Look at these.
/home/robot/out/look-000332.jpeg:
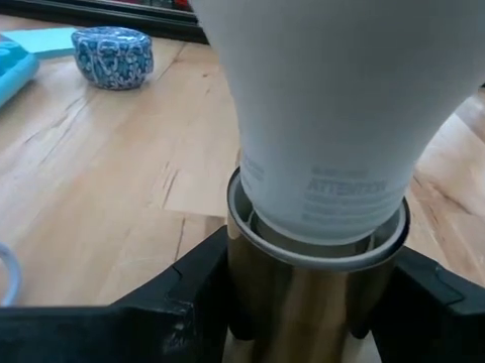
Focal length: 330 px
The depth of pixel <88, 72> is 27 cm.
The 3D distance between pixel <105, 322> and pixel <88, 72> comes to 28 cm.
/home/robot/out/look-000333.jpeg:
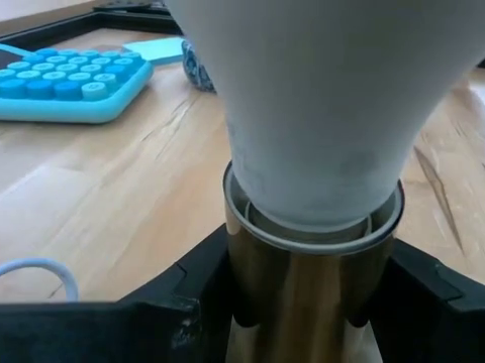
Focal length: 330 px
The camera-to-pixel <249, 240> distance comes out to 7 cm.
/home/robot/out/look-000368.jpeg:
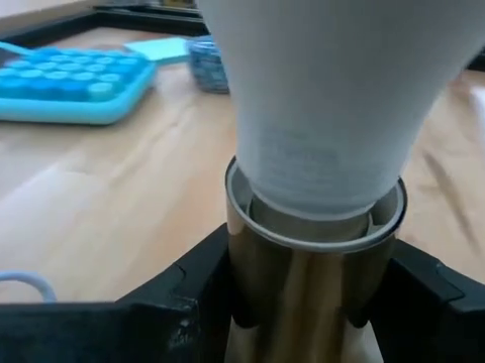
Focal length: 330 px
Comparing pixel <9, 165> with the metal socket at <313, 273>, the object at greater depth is pixel <9, 165>.
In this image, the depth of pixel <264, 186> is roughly 6 cm.
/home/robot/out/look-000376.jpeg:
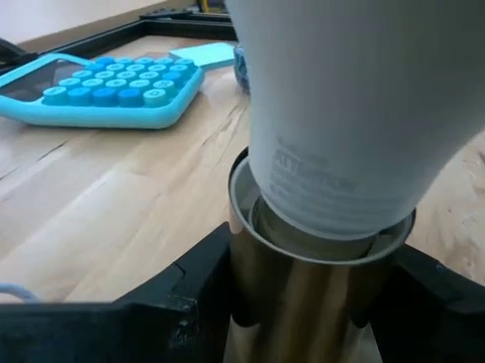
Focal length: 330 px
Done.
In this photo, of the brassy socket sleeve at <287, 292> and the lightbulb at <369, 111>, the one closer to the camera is the lightbulb.
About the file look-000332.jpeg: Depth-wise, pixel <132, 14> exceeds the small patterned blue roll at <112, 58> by 17 cm.
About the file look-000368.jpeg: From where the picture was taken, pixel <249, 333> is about 8 cm away.
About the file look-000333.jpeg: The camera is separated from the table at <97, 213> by 18 cm.
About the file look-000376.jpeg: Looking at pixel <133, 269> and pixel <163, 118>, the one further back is pixel <163, 118>.
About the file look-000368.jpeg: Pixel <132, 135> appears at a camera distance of 24 cm.
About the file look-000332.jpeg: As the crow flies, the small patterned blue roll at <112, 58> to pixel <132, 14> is 21 cm.
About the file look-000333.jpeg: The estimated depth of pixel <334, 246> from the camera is 6 cm.
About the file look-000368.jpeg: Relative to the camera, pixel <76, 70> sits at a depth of 26 cm.
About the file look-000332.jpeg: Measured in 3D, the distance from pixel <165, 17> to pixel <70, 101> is 25 cm.
